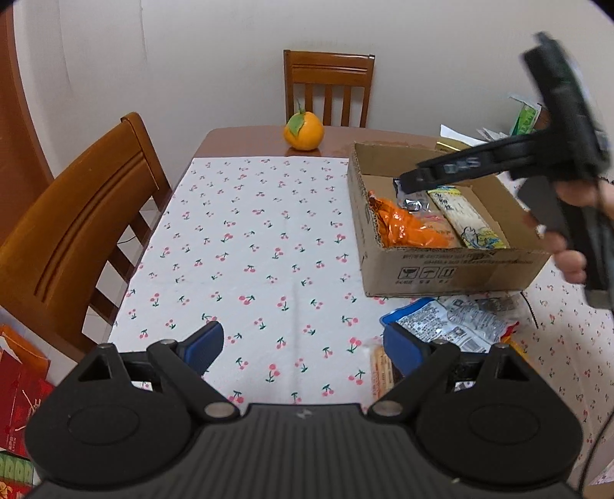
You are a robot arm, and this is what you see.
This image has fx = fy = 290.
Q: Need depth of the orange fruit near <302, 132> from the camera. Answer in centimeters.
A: 50.3cm
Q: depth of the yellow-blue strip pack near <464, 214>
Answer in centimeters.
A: 37.7cm
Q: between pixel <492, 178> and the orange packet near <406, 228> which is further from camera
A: pixel <492, 178>
